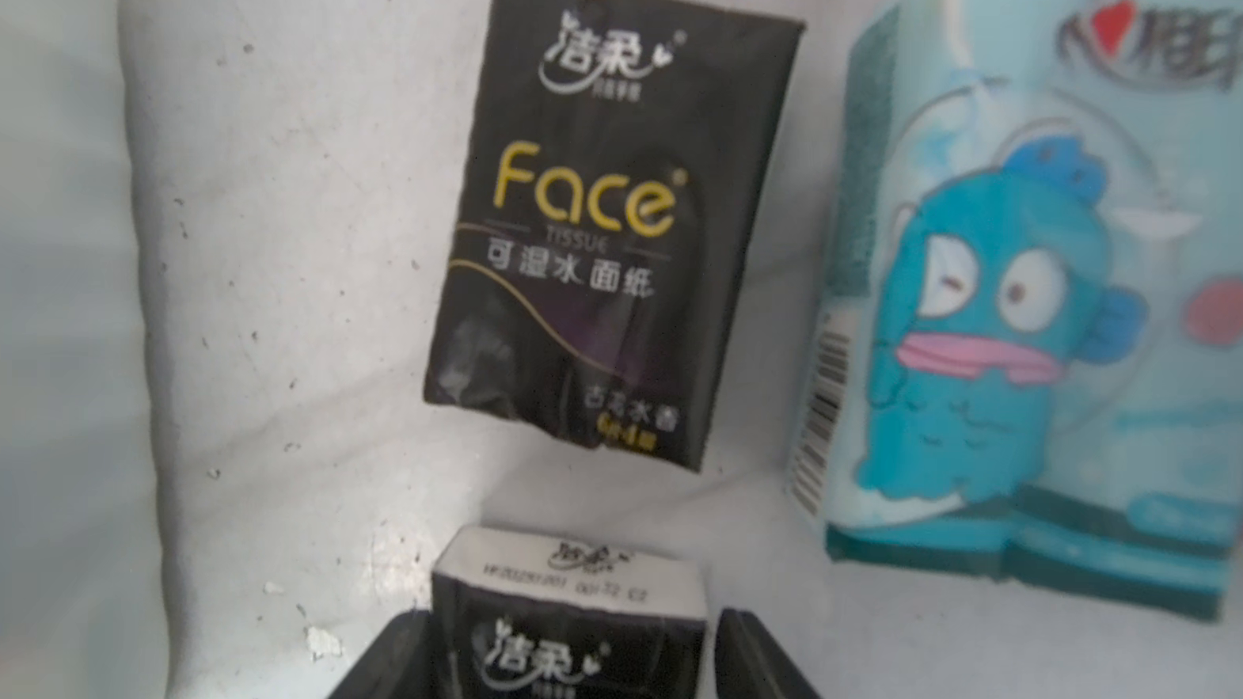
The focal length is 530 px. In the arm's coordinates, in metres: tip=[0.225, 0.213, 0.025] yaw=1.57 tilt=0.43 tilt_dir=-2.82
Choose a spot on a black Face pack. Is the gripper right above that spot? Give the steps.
Black Face pack: at (568, 685)
Where the gripper would land: (581, 642)
Gap right in the picture ≈ 0.000 m
Gap up in the picture ≈ 0.000 m
Picture right, in the arm's axes = (cos(yaw), sin(yaw)) = (cos(1.57), sin(1.57)) = (0.001, 1.000)
Picture up, in the arm's axes = (-sin(yaw), cos(yaw)) = (-1.000, 0.001)
Move = gap right * picture right + gap up * picture up = 0.000 * (0.001, 1.000) + 0.000 * (-1.000, 0.001) = (0.000, 0.000) m
Goal = tip + move = (0.225, 0.213) + (0.000, 0.000) = (0.225, 0.213) m
Distance to move = sqrt(0.000^2 + 0.000^2) = 0.000 m
Lined up (within 0.02 m)? 0.000 < 0.02, so yes
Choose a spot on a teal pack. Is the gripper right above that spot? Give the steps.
Teal pack: at (1052, 291)
Where the gripper would land: (581, 642)
Gap right in the picture ≈ 0.060 m
Gap up in the picture ≈ 0.058 m
Picture right, in the arm's axes = (cos(yaw), sin(yaw)) = (cos(1.57), sin(1.57)) = (0.001, 1.000)
Picture up, in the arm's axes = (-sin(yaw), cos(yaw)) = (-1.000, 0.001)
Move = gap right * picture right + gap up * picture up = 0.060 * (0.001, 1.000) + 0.058 * (-1.000, 0.001) = (-0.058, 0.060) m
Goal = tip + move = (0.225, 0.213) + (-0.058, 0.060) = (0.167, 0.273) m
Distance to move = sqrt((-0.058)^2 + 0.060^2) = 0.083 m
Lined up (within 0.02 m)? 0.083 >= 0.02, so no
